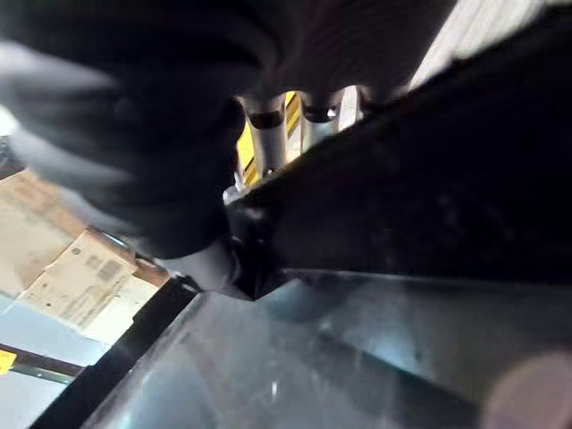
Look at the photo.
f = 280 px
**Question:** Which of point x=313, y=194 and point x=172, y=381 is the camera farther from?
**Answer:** point x=172, y=381

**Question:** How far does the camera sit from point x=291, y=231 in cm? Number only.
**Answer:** 10.4

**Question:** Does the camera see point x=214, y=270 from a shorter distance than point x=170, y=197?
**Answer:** no

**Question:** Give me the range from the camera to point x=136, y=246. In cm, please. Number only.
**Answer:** 8.4

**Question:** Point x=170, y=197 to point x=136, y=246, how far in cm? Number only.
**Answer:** 2.5

